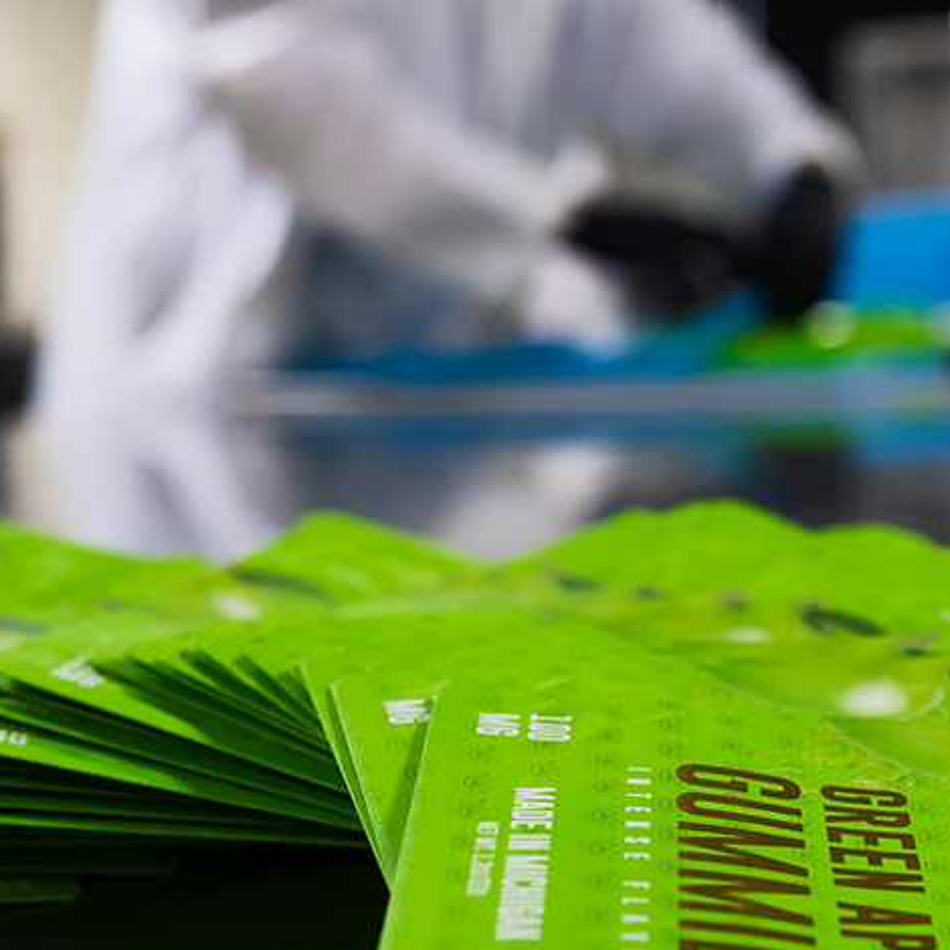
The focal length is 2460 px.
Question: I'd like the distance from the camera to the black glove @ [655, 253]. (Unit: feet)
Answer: 7 ft

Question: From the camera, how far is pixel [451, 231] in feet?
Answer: 6 ft

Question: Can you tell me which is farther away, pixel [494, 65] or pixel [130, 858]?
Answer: Pixel [494, 65]

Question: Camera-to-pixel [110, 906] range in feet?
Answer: 2 ft

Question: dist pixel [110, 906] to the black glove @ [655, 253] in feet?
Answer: 4 ft

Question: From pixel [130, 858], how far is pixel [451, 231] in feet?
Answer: 4 ft

